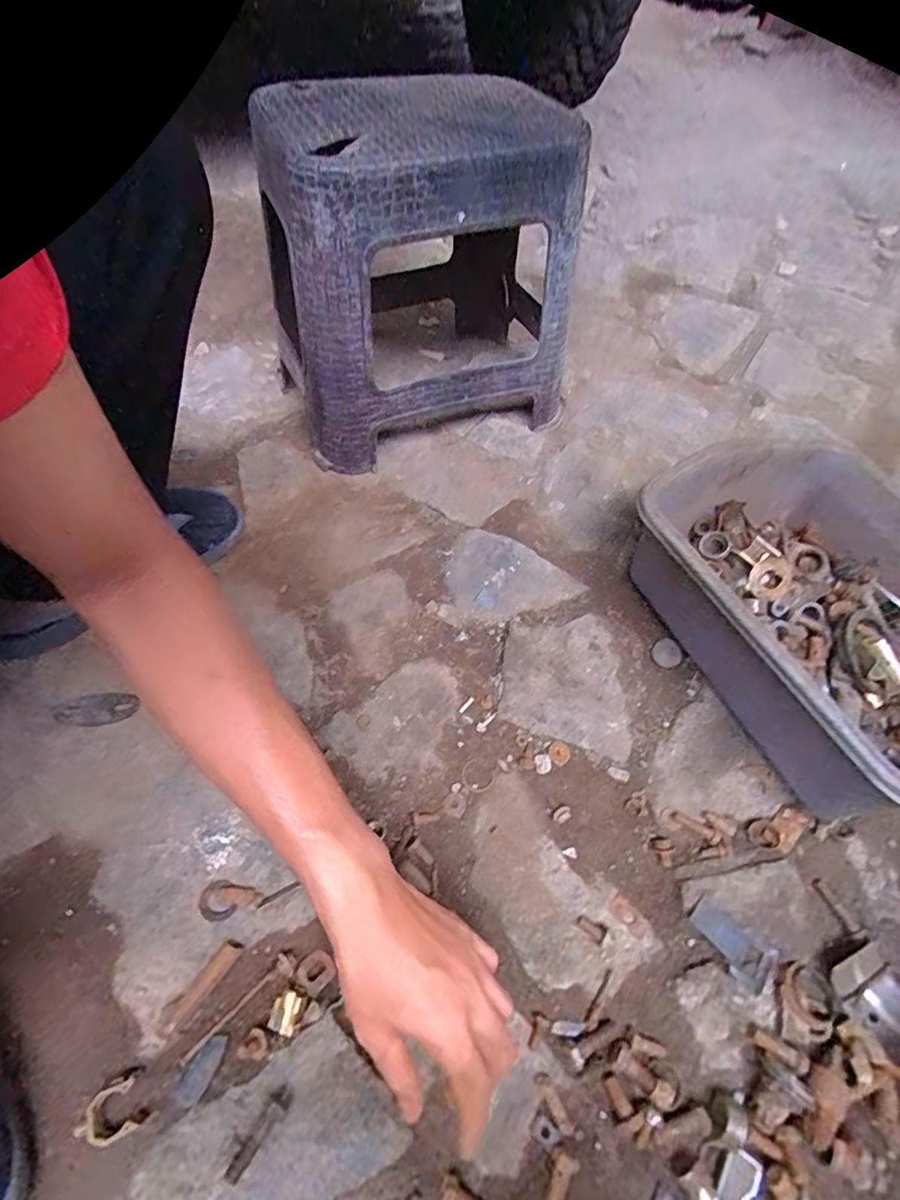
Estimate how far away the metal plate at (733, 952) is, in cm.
39.1
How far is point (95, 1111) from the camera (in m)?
0.331
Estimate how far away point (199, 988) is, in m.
0.364
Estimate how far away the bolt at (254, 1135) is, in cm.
32.8
